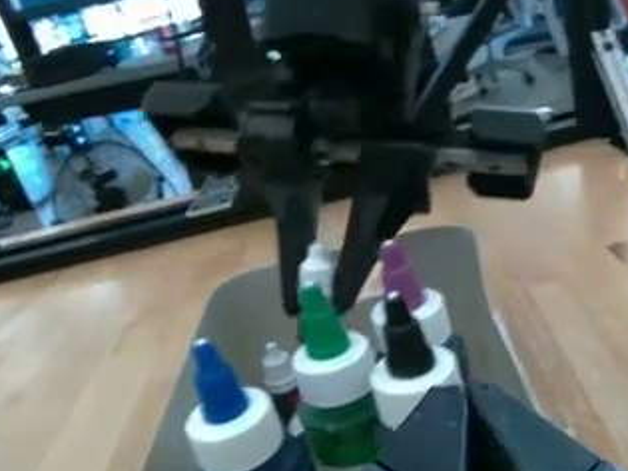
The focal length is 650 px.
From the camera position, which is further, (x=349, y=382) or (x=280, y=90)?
(x=280, y=90)

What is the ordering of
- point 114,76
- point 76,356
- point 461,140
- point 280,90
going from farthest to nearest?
point 114,76
point 76,356
point 280,90
point 461,140

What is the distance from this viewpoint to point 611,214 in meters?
0.489

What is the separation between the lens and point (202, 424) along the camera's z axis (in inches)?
8.10

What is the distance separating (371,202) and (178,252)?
42.3 cm

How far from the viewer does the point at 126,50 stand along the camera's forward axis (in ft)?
4.362

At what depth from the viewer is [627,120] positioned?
23.63 inches

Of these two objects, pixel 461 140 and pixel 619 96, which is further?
pixel 619 96

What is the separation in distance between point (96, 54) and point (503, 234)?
1013mm

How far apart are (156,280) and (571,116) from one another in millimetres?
464

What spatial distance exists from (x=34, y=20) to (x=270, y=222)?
2.554 ft

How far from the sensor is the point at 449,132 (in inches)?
11.20

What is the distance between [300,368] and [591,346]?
20.1 centimetres

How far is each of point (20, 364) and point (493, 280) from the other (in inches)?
14.75

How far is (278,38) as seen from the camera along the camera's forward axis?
0.260 m

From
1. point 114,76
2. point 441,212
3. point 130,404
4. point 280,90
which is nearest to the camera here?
point 280,90

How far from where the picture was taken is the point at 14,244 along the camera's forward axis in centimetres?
82.2

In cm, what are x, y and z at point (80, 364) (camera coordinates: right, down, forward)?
(-17.3, 9.8, 50.4)

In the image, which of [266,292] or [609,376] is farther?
[266,292]

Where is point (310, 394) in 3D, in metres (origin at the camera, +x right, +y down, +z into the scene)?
(-0.001, 0.054, 0.218)

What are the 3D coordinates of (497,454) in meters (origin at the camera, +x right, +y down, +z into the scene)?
(0.023, 0.028, 0.078)

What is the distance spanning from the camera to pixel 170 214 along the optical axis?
0.761m

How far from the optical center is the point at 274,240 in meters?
0.639
